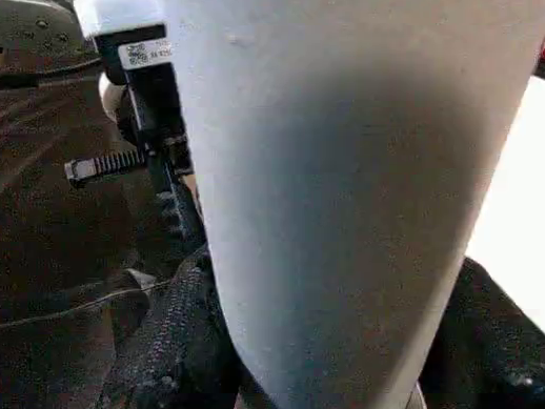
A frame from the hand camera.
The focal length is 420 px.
* **depth offset the spot at pixel (281, 365) relative to the leg at (351, 166):** 0.9 inches
* **depth of the spot at pixel (289, 40):** 1.6 inches
* **real distance the leg at (351, 166) to the spot at pixel (531, 343):** 1.8 inches
* **the spot at pixel (123, 389) camera range:** 2.4 inches
* **3D dist the spot at pixel (281, 365) to the spot at pixel (197, 314):** 0.7 inches
* **true distance the spot at pixel (339, 55) to the spot at pixel (506, 404):** 2.3 inches
* **the spot at pixel (123, 389) to the spot at pixel (289, 40) dist:** 2.1 inches
* **distance from camera to the spot at pixel (531, 343):** 2.6 inches
